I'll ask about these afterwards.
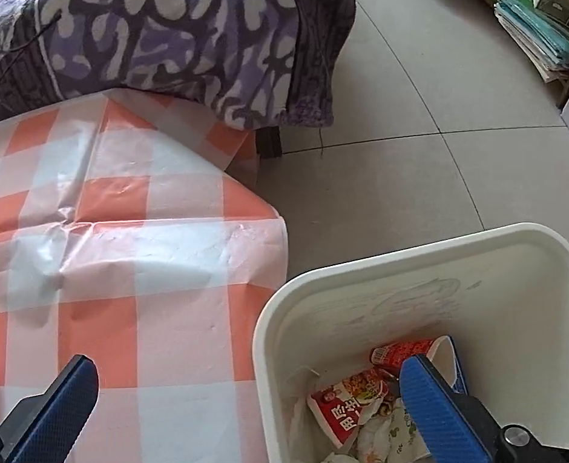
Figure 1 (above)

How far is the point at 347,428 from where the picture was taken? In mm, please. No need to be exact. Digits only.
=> 349
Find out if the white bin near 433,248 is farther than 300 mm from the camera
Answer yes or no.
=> No
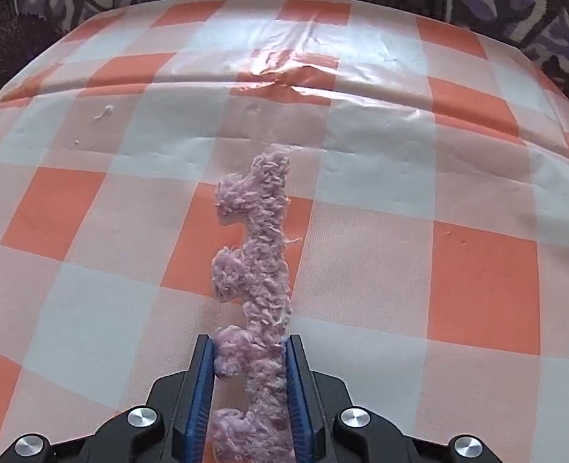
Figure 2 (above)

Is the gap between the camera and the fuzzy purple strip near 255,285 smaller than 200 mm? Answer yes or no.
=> Yes
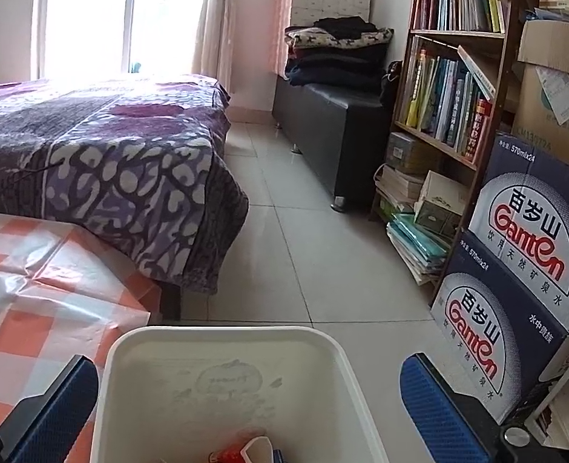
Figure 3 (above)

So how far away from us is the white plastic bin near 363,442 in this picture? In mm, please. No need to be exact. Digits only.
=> 270
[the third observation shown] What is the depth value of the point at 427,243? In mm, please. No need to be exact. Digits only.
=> 888
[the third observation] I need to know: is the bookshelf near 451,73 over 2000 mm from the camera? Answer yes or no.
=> No
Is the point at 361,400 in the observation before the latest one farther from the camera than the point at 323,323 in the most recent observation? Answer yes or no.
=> No
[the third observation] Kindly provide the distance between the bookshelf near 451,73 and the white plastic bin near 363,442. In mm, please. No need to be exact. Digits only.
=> 963
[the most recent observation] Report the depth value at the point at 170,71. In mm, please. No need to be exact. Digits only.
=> 2399
